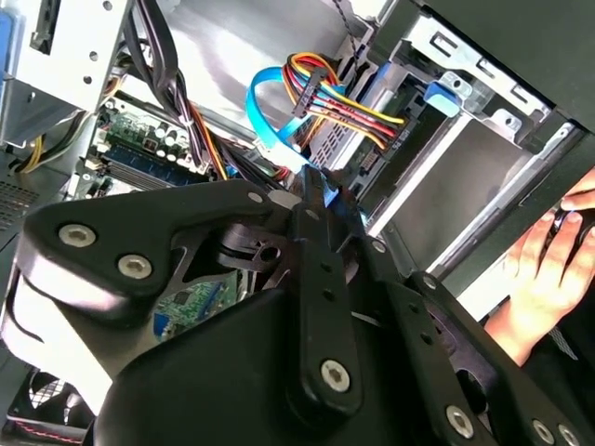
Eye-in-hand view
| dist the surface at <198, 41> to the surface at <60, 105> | 13 centimeters. |
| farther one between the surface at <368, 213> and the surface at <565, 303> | The surface at <565, 303>. |
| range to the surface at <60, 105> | 21 centimeters. |
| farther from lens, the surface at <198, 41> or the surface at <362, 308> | The surface at <198, 41>. |
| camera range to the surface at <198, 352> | 6 centimeters. |
